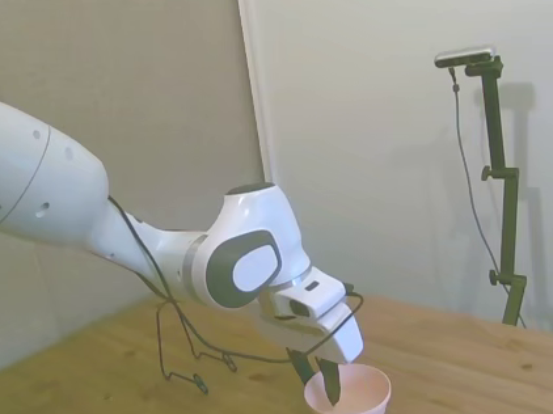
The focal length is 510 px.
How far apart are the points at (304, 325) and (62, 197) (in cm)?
37.3
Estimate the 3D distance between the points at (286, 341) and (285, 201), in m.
0.220
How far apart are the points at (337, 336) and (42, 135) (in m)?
0.409
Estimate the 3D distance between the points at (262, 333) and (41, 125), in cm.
46.1
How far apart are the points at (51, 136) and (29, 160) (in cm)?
3.6
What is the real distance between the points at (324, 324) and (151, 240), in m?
0.246
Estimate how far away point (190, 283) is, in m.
0.616
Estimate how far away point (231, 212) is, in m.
0.642
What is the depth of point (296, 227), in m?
0.689
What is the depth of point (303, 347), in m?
0.731
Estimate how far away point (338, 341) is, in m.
0.657
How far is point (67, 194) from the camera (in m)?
0.463
